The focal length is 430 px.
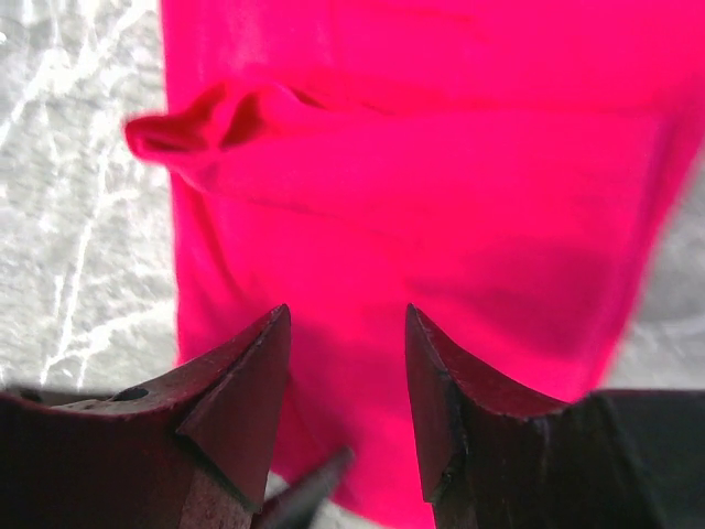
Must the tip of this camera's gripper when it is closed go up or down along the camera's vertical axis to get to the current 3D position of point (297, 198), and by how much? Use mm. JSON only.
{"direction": "up", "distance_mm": 47}

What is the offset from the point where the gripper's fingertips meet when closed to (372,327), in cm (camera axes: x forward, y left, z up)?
(5.7, -1.1, -1.3)

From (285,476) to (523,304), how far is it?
0.161 m

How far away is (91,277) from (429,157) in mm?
223

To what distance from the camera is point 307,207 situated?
0.643 feet

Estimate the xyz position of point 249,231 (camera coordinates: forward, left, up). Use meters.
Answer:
(0.210, 0.054, 0.015)

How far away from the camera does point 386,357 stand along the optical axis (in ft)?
0.682

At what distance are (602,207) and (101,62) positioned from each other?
24.2cm

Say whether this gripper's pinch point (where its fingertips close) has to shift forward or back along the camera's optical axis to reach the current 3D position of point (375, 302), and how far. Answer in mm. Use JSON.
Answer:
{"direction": "forward", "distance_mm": 53}

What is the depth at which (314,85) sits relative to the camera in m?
0.181

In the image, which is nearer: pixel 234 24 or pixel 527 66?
pixel 527 66

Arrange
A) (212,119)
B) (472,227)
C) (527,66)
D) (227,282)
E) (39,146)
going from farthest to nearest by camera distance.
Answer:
(39,146), (227,282), (212,119), (472,227), (527,66)

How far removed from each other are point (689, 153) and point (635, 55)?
1.56 inches

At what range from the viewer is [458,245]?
0.595 ft

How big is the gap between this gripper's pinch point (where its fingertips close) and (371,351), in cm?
6.6

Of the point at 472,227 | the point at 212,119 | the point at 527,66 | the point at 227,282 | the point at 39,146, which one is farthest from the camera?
the point at 39,146

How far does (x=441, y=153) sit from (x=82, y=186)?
20.7 centimetres

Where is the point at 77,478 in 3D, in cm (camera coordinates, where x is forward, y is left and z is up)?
(4.5, 3.0, -2.3)

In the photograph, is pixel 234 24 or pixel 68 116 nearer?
pixel 234 24

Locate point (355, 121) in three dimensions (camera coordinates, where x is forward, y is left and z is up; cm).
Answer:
(18.0, 0.3, 5.8)

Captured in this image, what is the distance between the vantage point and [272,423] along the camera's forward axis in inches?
4.69

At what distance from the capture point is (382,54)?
0.539 feet

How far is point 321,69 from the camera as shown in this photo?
0.577 feet

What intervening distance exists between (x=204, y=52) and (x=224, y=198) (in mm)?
65

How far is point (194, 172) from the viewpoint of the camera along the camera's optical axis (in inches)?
7.99

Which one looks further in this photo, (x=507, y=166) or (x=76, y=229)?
(x=76, y=229)

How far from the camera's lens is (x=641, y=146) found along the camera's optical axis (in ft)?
0.491
